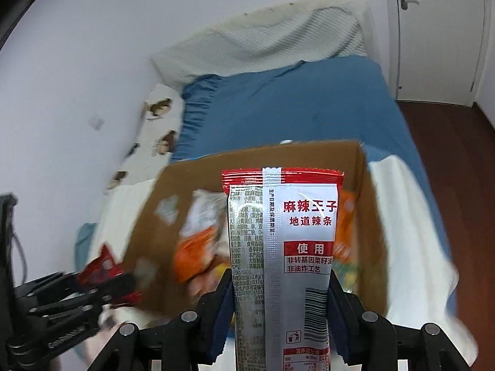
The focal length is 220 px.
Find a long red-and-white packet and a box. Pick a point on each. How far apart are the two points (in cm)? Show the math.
Long red-and-white packet: at (283, 212), depth ≈ 9.8 cm
Box: at (153, 239), depth ≈ 31.6 cm
Offset in the image plane ≈ 21.0 cm
Depth offset = 31.6 − 9.8 = 21.8 cm
Total distance = √(offset in the image plane² + depth offset²) = √(21.0² + 21.8²) = 30.3 cm
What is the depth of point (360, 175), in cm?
28.5
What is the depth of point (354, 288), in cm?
23.9
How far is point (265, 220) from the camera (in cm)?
9.9
